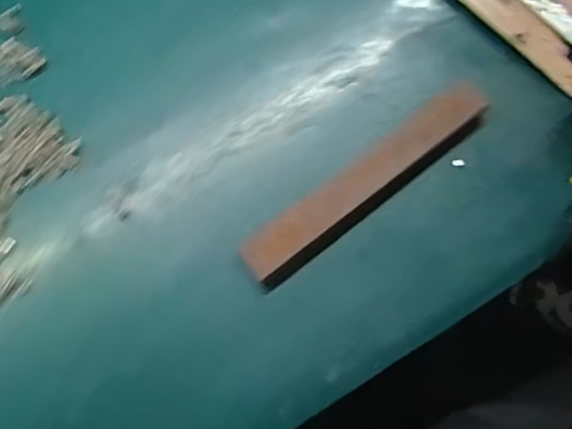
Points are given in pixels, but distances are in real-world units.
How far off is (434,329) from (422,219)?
2.92 inches

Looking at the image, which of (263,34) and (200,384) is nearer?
(200,384)

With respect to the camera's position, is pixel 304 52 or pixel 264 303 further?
pixel 304 52

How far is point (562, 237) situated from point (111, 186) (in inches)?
12.01

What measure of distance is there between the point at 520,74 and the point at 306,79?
154 millimetres

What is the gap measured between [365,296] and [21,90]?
0.946 ft

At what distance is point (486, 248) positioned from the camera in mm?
386

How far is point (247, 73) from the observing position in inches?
16.58

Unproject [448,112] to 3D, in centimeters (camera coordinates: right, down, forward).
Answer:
(11.2, -7.0, 39.7)

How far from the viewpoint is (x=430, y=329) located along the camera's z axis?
372 millimetres

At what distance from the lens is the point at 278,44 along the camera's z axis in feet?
1.40

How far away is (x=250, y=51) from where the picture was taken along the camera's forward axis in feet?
1.40

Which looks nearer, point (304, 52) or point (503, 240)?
point (503, 240)

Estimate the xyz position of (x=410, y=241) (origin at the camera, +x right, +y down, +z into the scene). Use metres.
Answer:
(0.085, 0.018, 0.391)

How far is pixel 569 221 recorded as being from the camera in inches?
14.92

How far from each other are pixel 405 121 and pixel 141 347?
0.782ft

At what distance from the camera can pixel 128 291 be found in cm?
38.3

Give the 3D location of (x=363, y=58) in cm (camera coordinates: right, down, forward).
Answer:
(5.7, -11.6, 42.5)

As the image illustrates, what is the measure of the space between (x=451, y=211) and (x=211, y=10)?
24.0 centimetres

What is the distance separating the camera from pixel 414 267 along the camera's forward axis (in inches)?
15.20

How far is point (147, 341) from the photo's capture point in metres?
0.38
